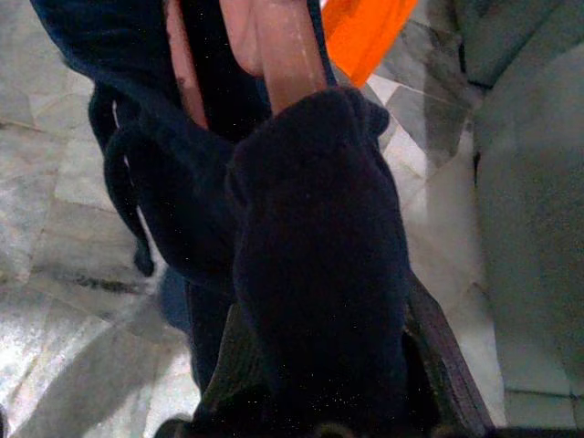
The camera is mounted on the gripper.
Calculate the distance from point (489, 119) to point (408, 123). [centimeters] Tell me briefly.
Around 19.8 cm.
Depth reading at point (102, 264), in centimeters? Tell me briefly.
I'd estimate 71.9 cm.
Which is more close to camera, point (408, 123) or point (131, 410)? Tell me briefly.
Should be point (131, 410).
Checking: how far is point (437, 61) from my camera right now, in centimeters? Tell me briefly.
About 113.2 cm from the camera.
Estimate how far from the lens point (489, 119) is. [centimeters] Tell me briefly.
Somewhere near 92.5 cm.
In this photo, does point (47, 419) lie less than 30 cm from the point the shot was taken from? Yes or no?
no
How far does point (437, 61) sit from point (131, 410), in centimeters? Tell me briefly.
They're about 119.4 cm apart.
